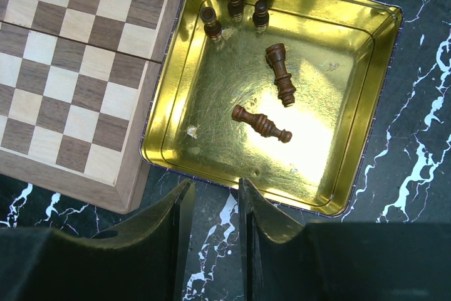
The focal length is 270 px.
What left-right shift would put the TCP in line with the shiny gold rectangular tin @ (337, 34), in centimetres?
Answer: 11.2 cm to the right
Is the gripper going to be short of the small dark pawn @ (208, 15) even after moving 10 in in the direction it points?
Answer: no
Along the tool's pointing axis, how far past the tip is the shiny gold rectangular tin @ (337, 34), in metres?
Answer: roughly 0.162 m
